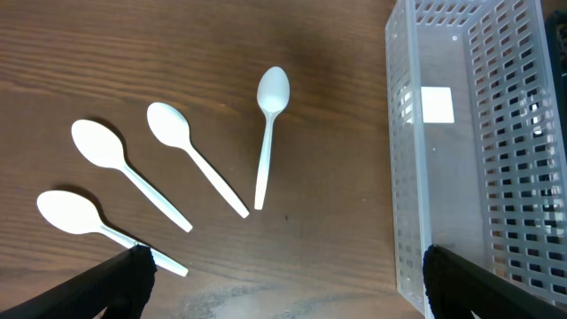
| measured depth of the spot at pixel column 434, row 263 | 3in. |
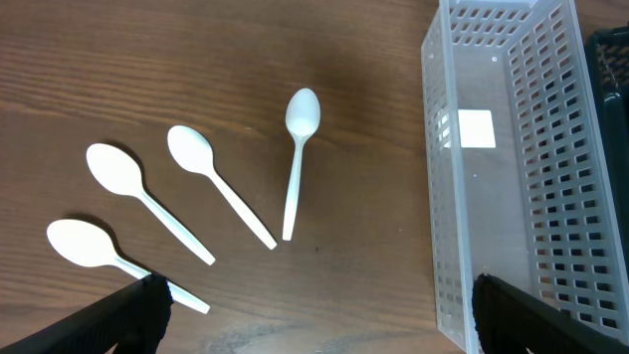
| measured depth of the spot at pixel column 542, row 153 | 13in. |
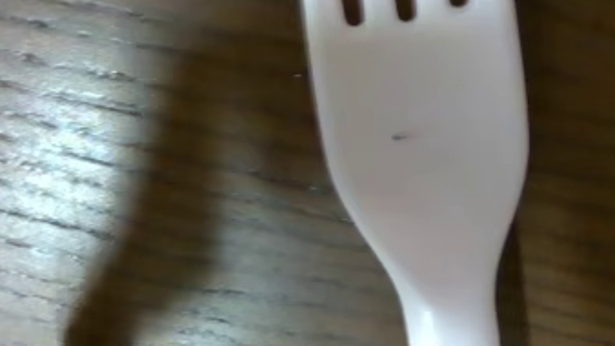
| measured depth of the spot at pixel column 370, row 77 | 3in. |
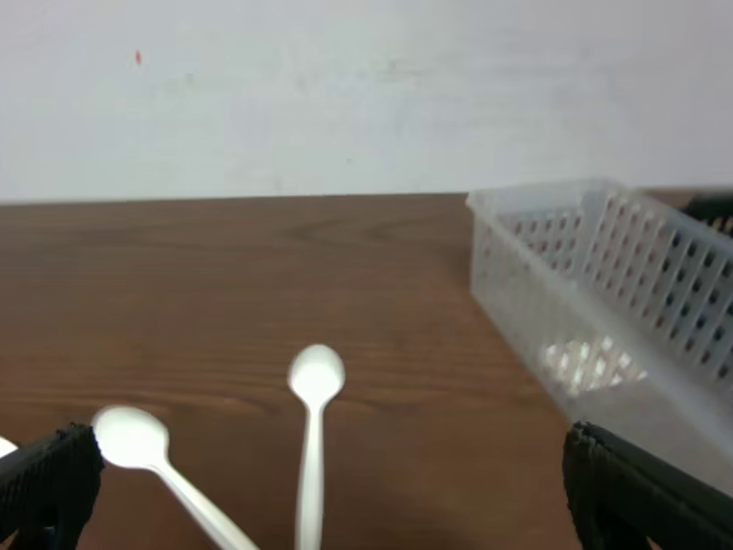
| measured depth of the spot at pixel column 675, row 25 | 22in. |
